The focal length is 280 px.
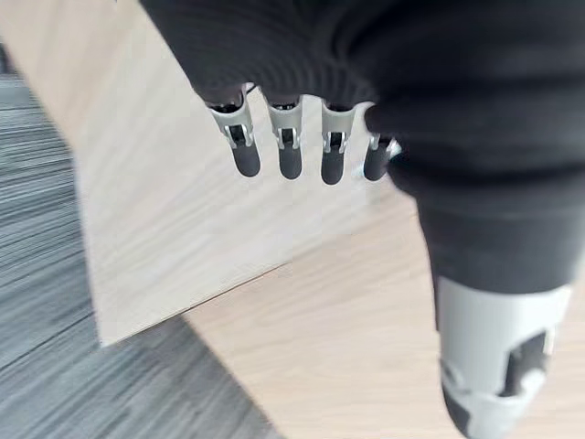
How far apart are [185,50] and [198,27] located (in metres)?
0.01

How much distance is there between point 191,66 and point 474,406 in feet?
0.40

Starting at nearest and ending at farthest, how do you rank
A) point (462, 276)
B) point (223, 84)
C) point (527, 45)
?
point (527, 45) → point (462, 276) → point (223, 84)

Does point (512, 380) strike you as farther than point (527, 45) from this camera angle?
Yes

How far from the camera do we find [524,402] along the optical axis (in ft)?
0.23

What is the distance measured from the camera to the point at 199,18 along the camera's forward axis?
0.07 m

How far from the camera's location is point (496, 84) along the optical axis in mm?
44

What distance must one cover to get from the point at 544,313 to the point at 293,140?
0.473 feet

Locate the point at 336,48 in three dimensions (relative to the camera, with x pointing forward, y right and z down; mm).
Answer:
(61, 8, -40)

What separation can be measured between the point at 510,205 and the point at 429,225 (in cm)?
1.6

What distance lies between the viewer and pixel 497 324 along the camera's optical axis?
0.06m

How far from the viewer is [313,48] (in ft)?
0.22

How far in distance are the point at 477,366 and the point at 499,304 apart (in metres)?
0.02

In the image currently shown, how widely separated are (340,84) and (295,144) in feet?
0.33

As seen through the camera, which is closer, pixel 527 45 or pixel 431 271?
pixel 527 45

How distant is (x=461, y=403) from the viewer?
7.6 centimetres

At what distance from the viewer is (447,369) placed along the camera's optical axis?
77mm

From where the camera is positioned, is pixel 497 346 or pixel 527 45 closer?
pixel 527 45

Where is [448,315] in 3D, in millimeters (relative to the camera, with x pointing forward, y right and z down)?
(71, 37, 20)

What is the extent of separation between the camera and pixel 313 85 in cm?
8.1

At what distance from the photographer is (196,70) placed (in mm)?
86

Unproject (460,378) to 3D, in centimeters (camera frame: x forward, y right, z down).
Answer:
(7.4, 4.1, 3.6)

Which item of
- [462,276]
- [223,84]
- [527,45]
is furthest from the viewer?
[223,84]
